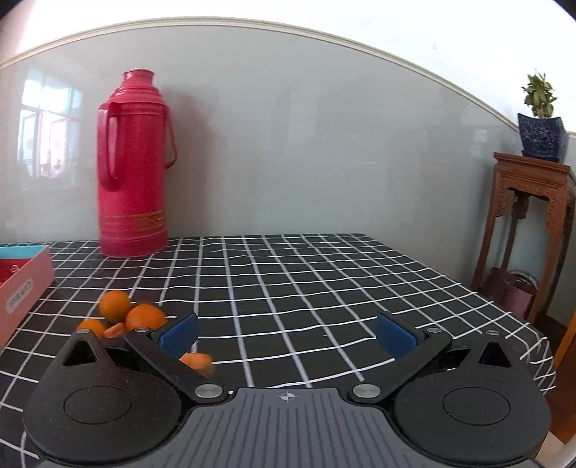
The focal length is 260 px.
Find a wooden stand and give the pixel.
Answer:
(557,207)

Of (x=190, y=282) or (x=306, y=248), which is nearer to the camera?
(x=190, y=282)

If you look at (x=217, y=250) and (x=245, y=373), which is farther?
(x=217, y=250)

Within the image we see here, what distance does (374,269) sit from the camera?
18.08 inches

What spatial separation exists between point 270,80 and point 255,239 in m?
0.378

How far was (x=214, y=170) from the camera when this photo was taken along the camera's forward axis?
0.570 meters

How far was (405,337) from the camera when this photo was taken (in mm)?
94

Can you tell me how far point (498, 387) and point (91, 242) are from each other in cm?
66.5

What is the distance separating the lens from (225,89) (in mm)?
523

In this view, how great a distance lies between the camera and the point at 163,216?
19.18 inches

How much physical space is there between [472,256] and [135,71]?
1241mm

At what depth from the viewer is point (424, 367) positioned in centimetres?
6.4

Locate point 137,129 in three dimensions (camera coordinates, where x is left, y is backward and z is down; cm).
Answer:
(25.4, -37.5, -20.3)

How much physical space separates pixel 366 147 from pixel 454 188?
40.0cm

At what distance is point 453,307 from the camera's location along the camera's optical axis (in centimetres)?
32.2

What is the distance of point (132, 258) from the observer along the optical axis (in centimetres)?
42.5

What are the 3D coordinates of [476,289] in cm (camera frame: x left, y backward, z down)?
(-70.3, -81.2, 15.2)

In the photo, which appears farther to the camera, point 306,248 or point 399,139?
point 399,139
